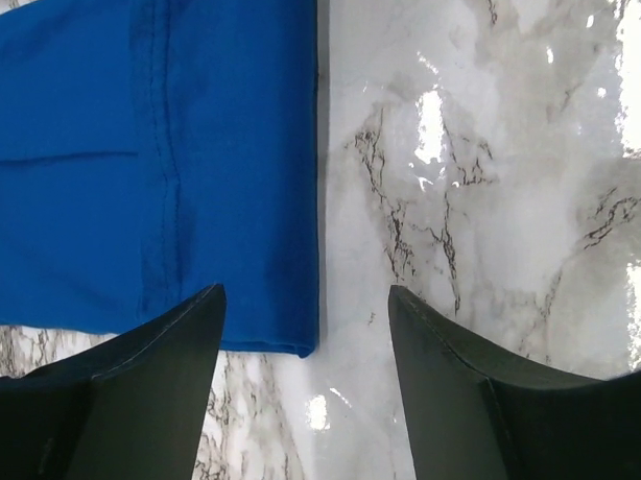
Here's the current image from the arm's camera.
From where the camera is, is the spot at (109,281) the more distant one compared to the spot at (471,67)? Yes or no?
yes
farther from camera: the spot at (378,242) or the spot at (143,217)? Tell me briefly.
The spot at (143,217) is more distant.
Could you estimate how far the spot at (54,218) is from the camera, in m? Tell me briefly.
Its depth is about 0.266 metres.
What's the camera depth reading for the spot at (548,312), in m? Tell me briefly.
That's 0.147 metres.
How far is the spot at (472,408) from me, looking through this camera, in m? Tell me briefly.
The camera is 0.068 metres from the spot at (472,408).
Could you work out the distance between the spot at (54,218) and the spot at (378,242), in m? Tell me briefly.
I'd say 0.218 metres.
